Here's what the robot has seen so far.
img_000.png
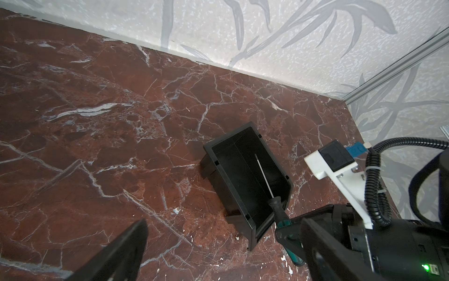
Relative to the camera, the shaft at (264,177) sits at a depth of 338 mm.
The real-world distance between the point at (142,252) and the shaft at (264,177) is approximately 283 mm.
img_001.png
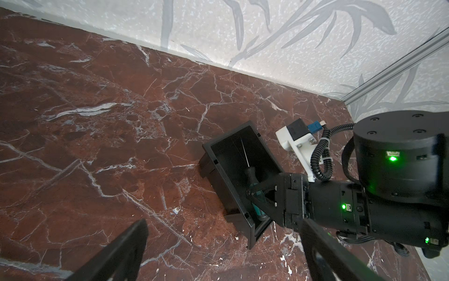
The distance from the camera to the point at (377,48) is 538 mm.
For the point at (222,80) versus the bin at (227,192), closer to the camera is the bin at (227,192).
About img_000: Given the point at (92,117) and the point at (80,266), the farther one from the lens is the point at (92,117).
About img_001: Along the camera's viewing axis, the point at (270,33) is 443 mm out.
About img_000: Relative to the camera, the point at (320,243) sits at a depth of 76 mm.
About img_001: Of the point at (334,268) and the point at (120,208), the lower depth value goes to the point at (334,268).
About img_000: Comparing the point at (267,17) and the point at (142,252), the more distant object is the point at (267,17).
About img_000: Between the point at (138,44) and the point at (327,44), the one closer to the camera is the point at (138,44).
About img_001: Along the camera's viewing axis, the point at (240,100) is 444 mm out.
